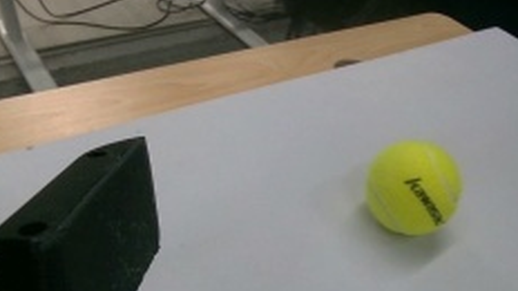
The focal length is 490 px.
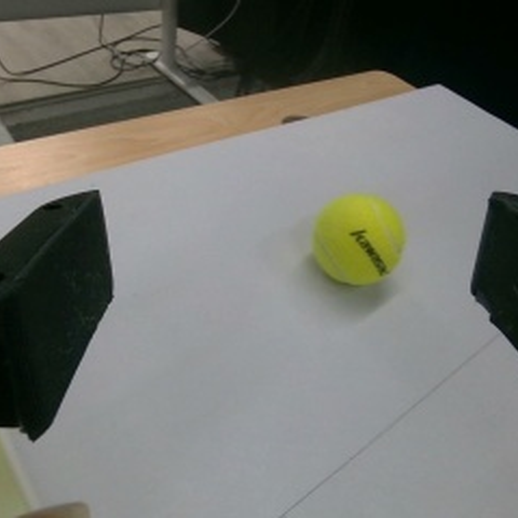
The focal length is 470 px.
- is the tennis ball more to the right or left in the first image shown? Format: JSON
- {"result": "right"}
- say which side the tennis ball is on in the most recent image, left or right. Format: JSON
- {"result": "right"}
